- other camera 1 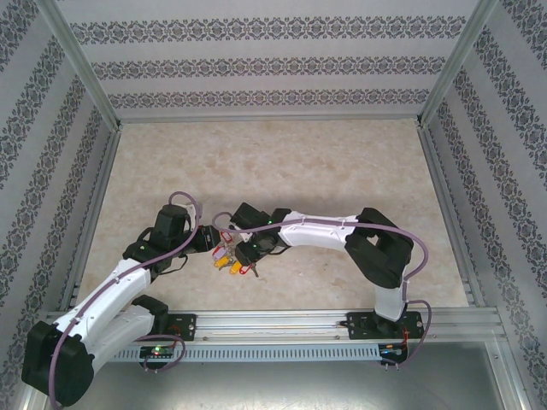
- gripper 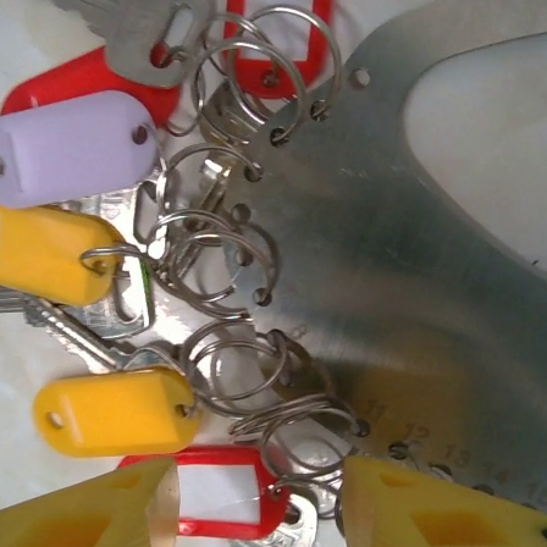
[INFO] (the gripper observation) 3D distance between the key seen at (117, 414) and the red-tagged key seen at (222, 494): 3.3 cm
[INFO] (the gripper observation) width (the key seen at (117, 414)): 2.2 cm
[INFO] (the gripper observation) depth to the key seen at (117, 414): 12.0 cm
